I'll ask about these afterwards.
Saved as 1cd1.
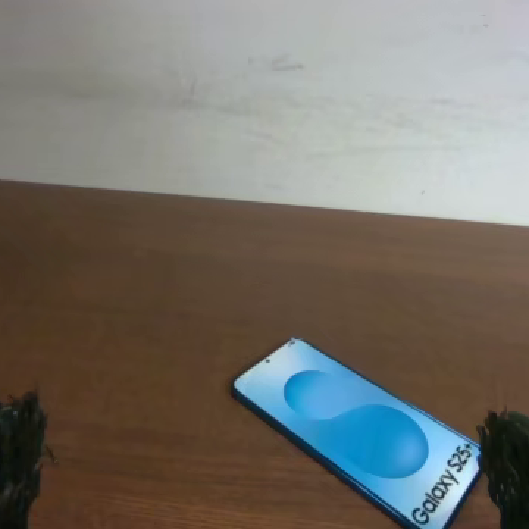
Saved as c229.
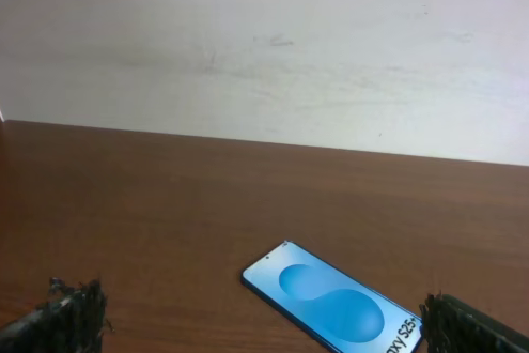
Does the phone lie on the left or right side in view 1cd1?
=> right
